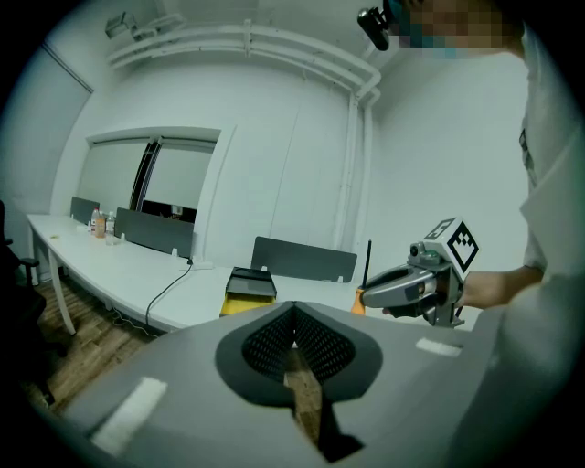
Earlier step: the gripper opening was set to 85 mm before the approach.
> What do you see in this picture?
I see a white room with long tables, where a person on the right holds a gripper device with a black-and-white marker cube on it, while my own gripper's dark jaws are at the bottom.
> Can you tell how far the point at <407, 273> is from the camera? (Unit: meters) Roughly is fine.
0.18 metres
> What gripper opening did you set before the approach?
I set the gripper opening to 85 mm.
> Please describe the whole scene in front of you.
My gripper's dark, perforated jaws are in the foreground, close to a brownish piece of something, with a grey surface around them. Beyond are white tables with grey divider panels, a black and yellow object, and some bottles at the far left end. A person in a light top stands on the right holding a device with a marker cube, and white pipes run along the wall and ceiling.
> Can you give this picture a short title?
Gripper work at an office table
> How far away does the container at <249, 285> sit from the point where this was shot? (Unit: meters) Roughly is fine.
0.56 metres
